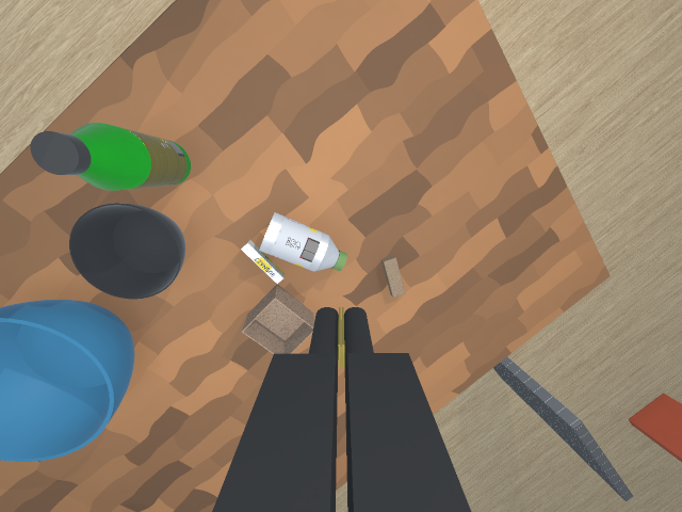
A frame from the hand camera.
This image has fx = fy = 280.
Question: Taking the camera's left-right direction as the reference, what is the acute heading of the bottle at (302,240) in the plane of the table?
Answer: 25°.

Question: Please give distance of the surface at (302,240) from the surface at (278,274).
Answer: 7.8cm.

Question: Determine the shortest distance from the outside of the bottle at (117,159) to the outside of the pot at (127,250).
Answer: 2.5cm.

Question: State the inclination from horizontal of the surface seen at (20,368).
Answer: 63°.

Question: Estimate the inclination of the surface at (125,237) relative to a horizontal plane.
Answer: 0°.

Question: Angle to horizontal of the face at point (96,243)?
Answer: 74°.

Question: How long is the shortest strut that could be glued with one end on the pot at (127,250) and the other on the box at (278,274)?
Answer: 7.2cm.

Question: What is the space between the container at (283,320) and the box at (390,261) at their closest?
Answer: 13.7cm.

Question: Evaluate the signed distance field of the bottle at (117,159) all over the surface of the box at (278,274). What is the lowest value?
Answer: 11.9cm.

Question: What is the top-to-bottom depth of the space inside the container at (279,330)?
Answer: 5.3cm.

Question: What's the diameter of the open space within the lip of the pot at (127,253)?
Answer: 12.0cm.

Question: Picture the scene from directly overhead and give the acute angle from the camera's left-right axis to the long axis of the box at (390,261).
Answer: 73°.

